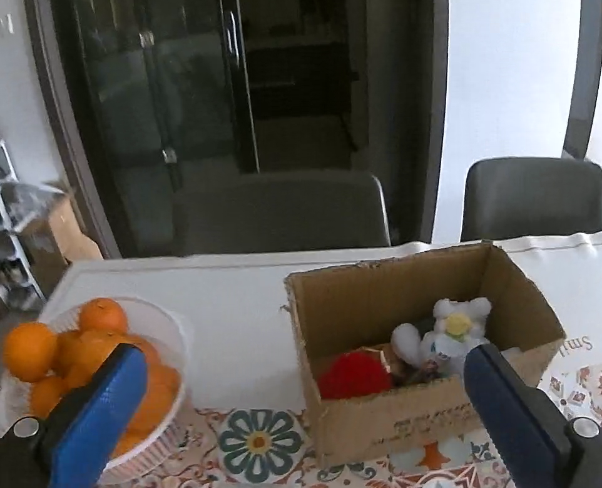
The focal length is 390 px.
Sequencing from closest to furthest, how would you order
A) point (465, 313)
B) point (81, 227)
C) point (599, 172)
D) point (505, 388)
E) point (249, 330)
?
point (505, 388)
point (465, 313)
point (249, 330)
point (599, 172)
point (81, 227)

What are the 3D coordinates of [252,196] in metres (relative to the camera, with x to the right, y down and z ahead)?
(-0.081, -0.079, 0.638)

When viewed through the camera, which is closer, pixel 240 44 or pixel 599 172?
pixel 599 172

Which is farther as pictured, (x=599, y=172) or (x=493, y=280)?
(x=599, y=172)

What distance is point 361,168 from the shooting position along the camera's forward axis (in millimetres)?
1722

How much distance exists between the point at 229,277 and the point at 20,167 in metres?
1.473

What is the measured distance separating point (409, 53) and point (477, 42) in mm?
315

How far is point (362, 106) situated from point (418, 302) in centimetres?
130.7

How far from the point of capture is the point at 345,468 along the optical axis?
35.0cm

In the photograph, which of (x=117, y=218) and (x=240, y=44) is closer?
(x=240, y=44)

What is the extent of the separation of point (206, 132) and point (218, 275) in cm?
102.2

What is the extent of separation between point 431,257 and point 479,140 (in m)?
1.204

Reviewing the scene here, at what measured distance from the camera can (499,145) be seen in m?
1.373

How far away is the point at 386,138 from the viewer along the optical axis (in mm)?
1618

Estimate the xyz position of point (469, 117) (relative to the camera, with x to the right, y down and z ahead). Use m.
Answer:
(0.640, -0.481, 1.306)

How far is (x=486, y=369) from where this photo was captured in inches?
3.82

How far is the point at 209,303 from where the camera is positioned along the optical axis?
566 mm

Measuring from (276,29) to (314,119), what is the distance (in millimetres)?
874

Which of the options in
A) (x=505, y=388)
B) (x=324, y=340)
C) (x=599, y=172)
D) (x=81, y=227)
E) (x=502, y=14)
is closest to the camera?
(x=505, y=388)

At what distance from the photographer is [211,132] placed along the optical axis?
4.836 feet

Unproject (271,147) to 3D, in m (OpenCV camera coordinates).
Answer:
(-0.227, -0.733, 2.867)

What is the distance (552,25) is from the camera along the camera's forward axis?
1055 millimetres

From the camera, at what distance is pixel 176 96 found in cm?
138.3
